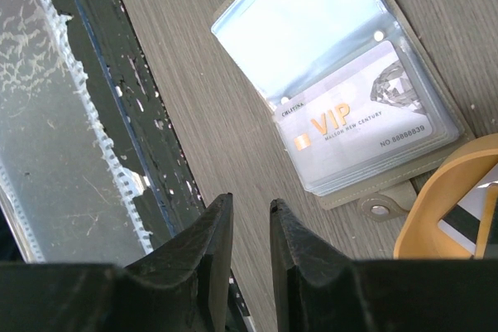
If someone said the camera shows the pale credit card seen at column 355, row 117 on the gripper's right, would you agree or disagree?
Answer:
Agree
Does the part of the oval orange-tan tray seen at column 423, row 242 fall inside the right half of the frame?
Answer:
Yes
